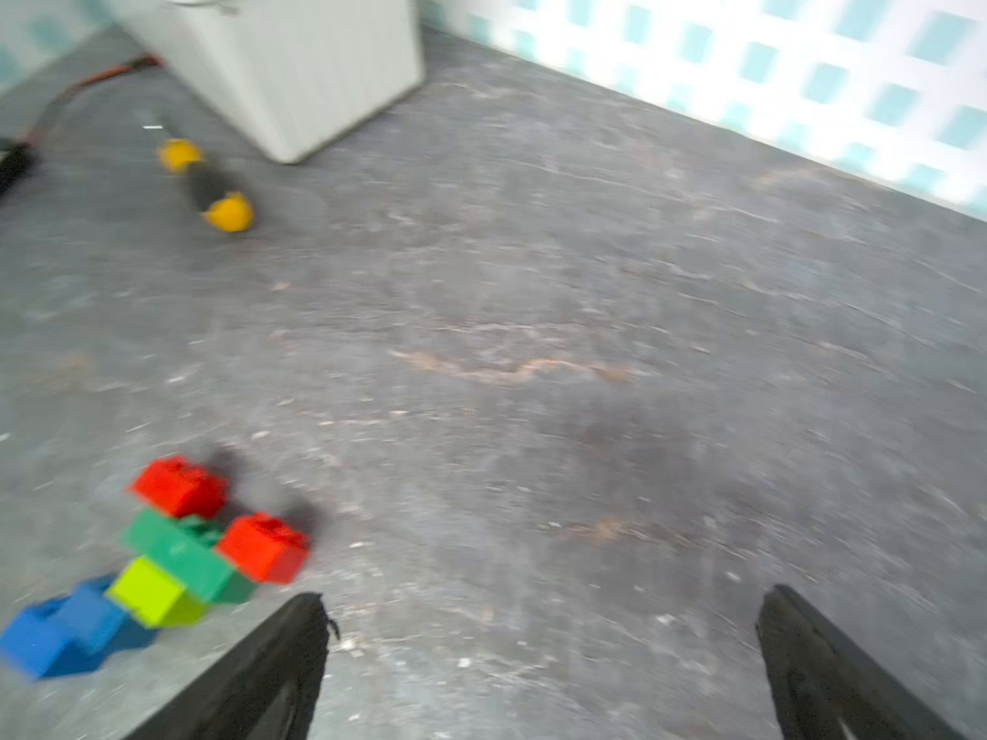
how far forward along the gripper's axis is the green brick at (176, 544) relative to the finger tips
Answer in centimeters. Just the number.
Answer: 10.6
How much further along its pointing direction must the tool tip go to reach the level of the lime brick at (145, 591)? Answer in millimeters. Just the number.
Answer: 89
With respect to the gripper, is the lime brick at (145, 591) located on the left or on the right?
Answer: left
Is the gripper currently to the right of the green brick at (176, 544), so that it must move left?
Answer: Yes
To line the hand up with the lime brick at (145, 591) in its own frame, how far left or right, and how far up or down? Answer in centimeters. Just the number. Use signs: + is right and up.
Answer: [-19.9, -10.0]
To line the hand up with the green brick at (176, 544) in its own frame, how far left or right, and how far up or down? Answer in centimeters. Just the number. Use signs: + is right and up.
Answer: [-19.1, -8.7]
